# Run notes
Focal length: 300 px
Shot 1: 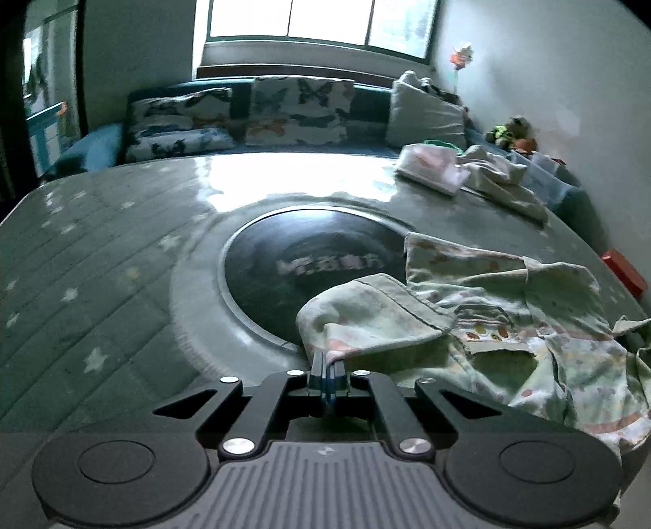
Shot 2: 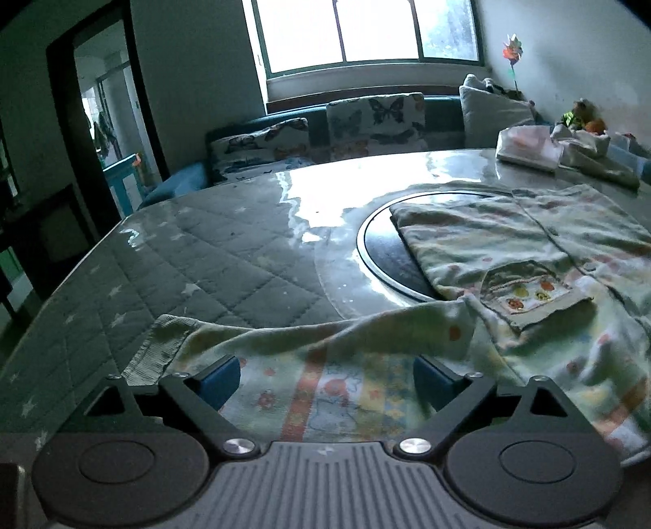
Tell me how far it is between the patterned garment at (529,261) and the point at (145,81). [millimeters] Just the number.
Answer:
2281
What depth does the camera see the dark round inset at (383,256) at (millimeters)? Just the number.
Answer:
266
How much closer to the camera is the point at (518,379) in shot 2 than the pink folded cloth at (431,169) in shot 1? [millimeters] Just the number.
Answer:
359
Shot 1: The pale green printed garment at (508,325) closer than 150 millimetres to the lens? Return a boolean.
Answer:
false
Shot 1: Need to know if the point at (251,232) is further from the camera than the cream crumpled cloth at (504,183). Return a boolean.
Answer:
false
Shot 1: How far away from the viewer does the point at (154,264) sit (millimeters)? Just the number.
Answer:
274
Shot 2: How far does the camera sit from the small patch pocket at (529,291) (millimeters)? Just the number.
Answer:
194
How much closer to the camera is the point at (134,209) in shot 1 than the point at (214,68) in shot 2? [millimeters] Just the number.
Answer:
1114
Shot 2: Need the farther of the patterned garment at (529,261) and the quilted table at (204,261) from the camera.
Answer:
quilted table
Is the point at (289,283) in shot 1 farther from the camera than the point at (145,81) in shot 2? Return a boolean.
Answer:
false
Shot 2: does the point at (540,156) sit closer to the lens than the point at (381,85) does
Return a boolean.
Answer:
true
